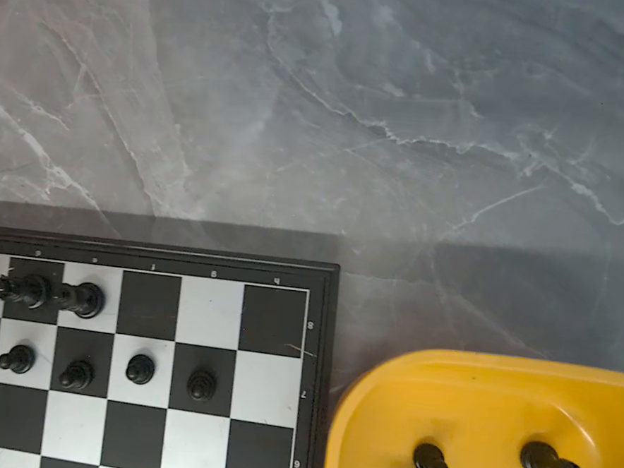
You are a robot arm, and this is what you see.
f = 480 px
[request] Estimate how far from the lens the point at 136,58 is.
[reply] 30.1 cm.
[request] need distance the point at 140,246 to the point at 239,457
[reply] 12.5 cm.
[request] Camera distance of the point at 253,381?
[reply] 25.7 cm.
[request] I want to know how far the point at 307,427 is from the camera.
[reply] 25.7 cm.
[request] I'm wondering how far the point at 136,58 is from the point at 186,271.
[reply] 13.8 cm.
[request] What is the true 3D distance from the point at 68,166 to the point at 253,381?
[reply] 17.3 cm.
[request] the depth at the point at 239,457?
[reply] 25.0 cm.
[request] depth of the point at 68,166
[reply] 28.5 cm.
